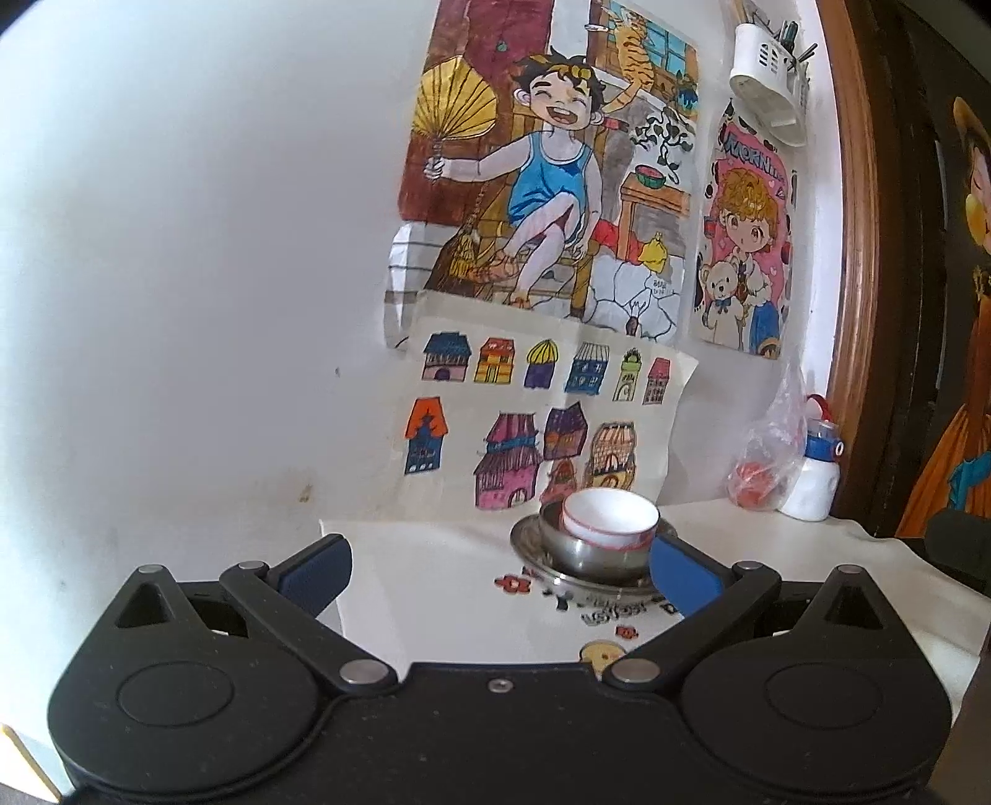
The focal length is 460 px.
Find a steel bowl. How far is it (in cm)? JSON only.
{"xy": [586, 560], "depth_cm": 35.8}
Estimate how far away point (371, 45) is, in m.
0.32
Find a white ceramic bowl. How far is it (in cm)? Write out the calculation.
Pixel: (611, 518)
Opposite edges: (562, 508), (656, 527)
Apparent size = sqrt((656 - 562)**2 + (527 - 508)**2) = 96 px
True size ~ 8.3 cm
Depth = focal length * true size / apparent size = 460 * 8.3 / 96 = 39.8 cm
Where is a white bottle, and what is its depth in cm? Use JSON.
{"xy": [810, 498], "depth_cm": 59.2}
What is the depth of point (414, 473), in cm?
46.3
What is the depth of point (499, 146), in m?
0.40
